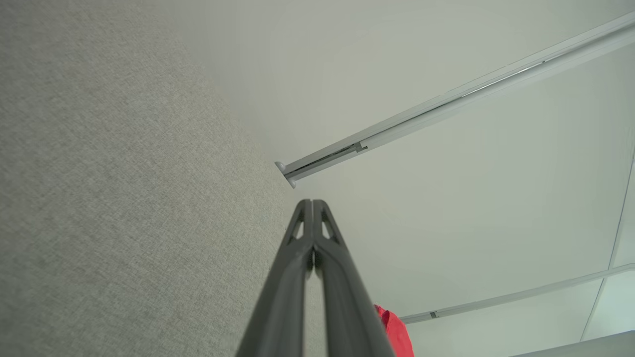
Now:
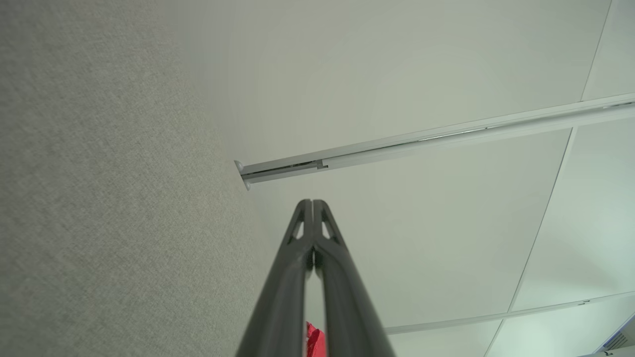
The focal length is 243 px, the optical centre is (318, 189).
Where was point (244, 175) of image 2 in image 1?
[287, 174]
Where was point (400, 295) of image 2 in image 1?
[474, 267]
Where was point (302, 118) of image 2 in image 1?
[332, 104]
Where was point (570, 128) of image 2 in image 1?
out of view
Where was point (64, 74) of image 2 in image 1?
[106, 110]
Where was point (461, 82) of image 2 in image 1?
[499, 18]
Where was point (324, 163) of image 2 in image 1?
[363, 145]
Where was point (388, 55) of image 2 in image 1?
[407, 13]
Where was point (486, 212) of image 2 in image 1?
[561, 159]
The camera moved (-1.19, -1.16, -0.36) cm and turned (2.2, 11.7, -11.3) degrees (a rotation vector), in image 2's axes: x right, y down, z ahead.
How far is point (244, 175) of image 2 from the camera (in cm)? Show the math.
Same point in image 1: (287, 174)
Lens distortion: small
Corrected for the turn = (287, 174) rotated by (-2.2, -11.7, 11.3) degrees = (238, 172)
Shift in x = 238 − 244 = -6 px, too small to triangulate
Estimated depth ≈ 80.1 cm
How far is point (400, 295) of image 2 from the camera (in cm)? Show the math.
Same point in image 1: (474, 267)
Lens distortion: small
Corrected for the turn = (474, 267) rotated by (-2.2, -11.7, 11.3) degrees = (396, 292)
Shift in x = 396 − 400 = -4 px, too small to triangulate
Estimated depth ≈ 114.3 cm
